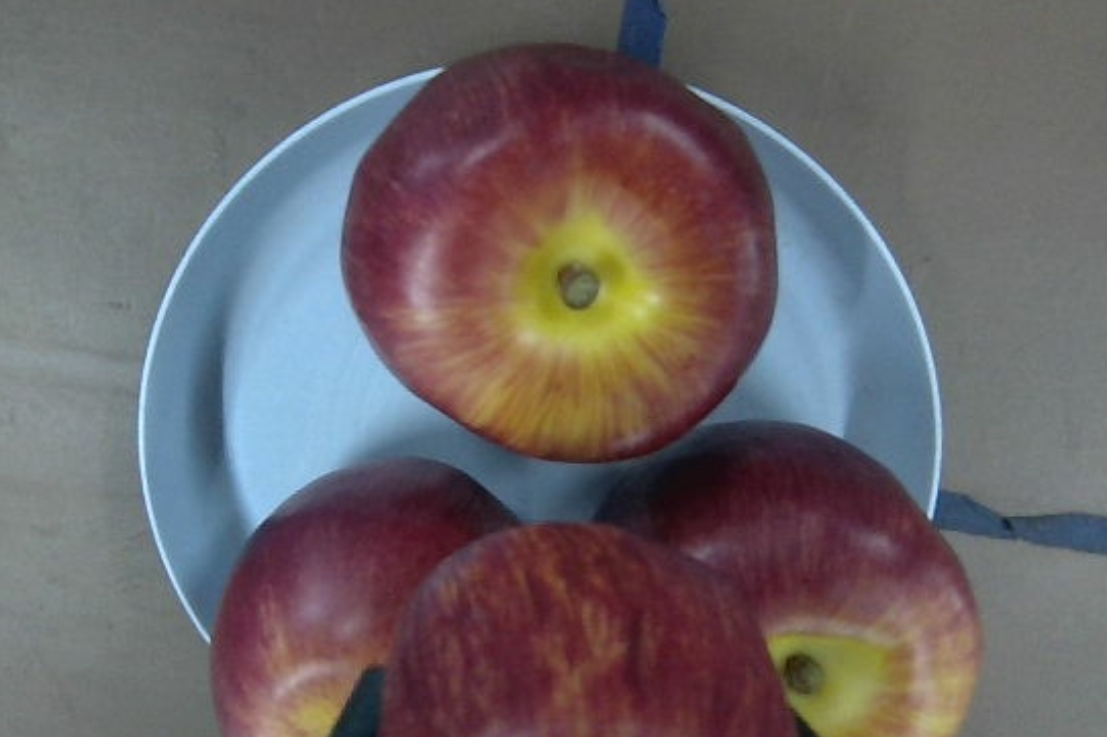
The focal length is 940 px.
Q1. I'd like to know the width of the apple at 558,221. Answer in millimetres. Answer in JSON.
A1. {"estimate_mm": 74}

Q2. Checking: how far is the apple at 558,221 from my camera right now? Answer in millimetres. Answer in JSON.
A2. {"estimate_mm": 150}

